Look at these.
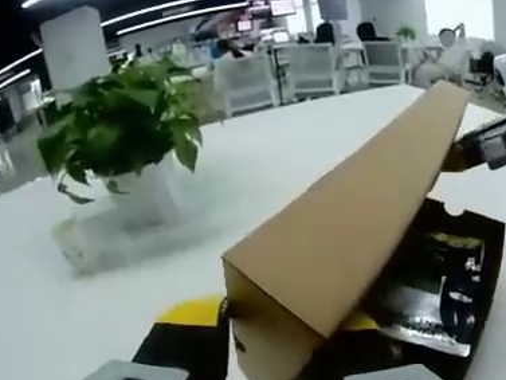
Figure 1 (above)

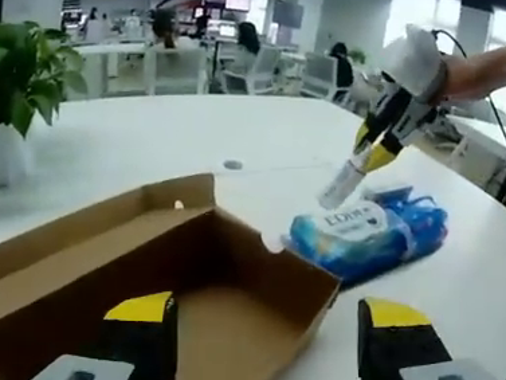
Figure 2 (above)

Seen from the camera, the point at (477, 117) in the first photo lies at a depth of 73.8 centimetres.
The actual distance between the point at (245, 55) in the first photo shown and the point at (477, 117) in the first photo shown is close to 212.9 centimetres.
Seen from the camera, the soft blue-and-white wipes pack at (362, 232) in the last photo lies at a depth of 32.7 centimetres.
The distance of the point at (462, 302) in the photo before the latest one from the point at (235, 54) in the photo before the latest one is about 272.6 centimetres.
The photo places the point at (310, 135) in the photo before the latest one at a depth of 78.9 centimetres.
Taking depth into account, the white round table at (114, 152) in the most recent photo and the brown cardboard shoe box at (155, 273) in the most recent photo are 39.6 centimetres apart.
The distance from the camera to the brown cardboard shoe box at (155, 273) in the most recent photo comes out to 25.9 centimetres.
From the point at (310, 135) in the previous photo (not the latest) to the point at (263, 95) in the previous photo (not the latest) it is 193.6 centimetres.
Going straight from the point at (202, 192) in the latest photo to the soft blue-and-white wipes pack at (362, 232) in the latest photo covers 19.7 centimetres.
